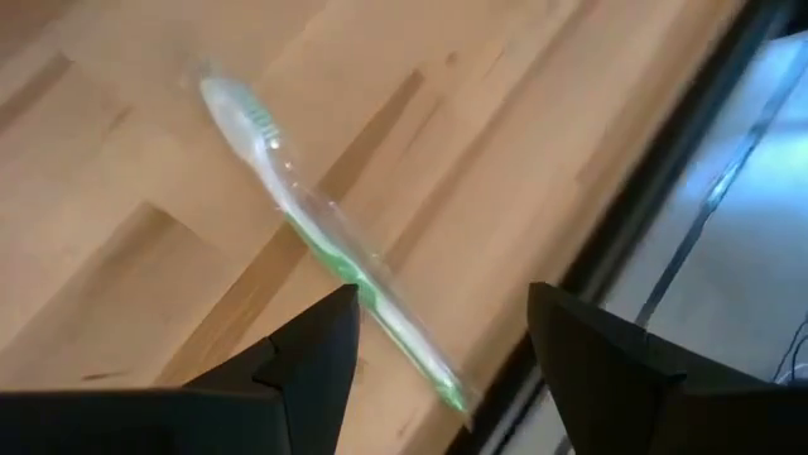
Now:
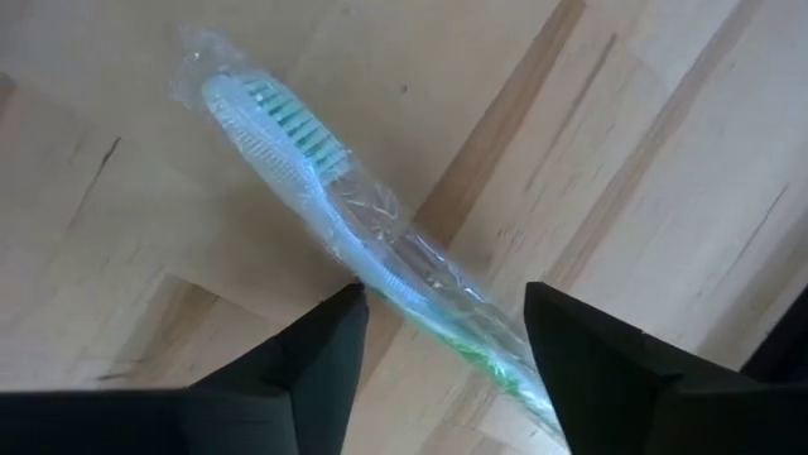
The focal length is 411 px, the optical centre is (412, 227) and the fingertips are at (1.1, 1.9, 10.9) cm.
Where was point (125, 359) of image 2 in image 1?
[99, 256]
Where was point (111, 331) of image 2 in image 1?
[94, 235]
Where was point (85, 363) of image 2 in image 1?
[68, 255]
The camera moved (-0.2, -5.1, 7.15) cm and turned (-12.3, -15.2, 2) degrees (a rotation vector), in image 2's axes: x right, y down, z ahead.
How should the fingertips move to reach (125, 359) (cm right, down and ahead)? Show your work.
In image 1: (99, 256)
Lens distortion: small
With the camera's turn undone = (99, 256) rotated by (12.3, 15.2, -2) degrees = (244, 177)
Parallax in y = 177 - 359 = -182 px
Pixels from centre = 177 - 227 = -50 px
Depth = (focal length * move down - pixels from centre * move ahead) / parallax = (411 * (-5.1) - (-50) * 7.15) / (-182) = (-2096.1 - (-357.5)) / (-182) = -1738.6 / (-182) = 9.6 cm
Right of the camera = (x - centre x) * depth / focal length = (125 - 412) * 9.6 / 411 = -6.7 cm
Down from the camera = (y - centre y) * depth / focal length = (359 - 227) * 9.6 / 411 = 3.1 cm
From the fingertips = (right, down, depth) - fingertips = (-6.7, 3.1, 9.6) - (1.1, 1.9, 10.9) = (-7.8, 1.2, -1.3) cm
Between the fingers? no
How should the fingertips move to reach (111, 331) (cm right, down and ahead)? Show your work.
In image 1: (94, 235)
Lens distortion: small
With the camera's turn undone = (94, 235) rotated by (12.3, 15.2, -2) degrees = (237, 159)
Parallax in y = 159 - 331 = -172 px
Pixels from centre = 159 - 227 = -68 px
Depth = (focal length * move down - pixels from centre * move ahead) / parallax = (411 * (-5.1) - (-68) * 7.15) / (-172) = (-2096.1 - (-486.2)) / (-172) = -1609.9 / (-172) = 9.4 cm
Right of the camera = (x - centre x) * depth / focal length = (111 - 412) * 9.4 / 411 = -6.9 cm
Down from the camera = (y - centre y) * depth / focal length = (331 - 227) * 9.4 / 411 = 2.4 cm
From the fingertips = (right, down, depth) - fingertips = (-6.9, 2.4, 9.4) - (1.1, 1.9, 10.9) = (-8.0, 0.5, -1.5) cm
Between the fingers? no
